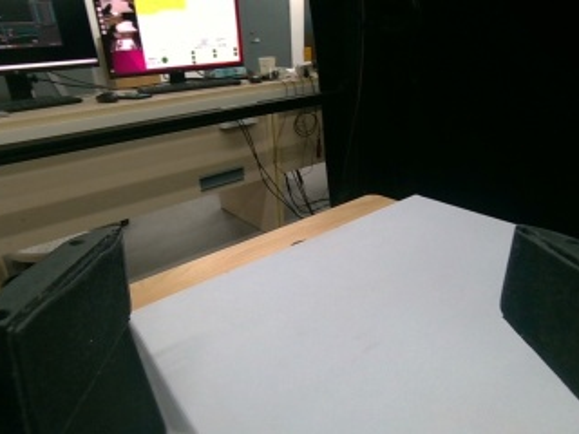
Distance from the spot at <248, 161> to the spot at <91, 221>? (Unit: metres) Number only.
0.694
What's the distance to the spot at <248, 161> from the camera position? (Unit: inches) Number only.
68.9
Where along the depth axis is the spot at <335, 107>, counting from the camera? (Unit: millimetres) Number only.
1553
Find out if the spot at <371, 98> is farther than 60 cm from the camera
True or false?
True
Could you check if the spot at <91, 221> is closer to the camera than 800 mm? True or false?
False
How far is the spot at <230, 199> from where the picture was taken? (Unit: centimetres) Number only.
224.9
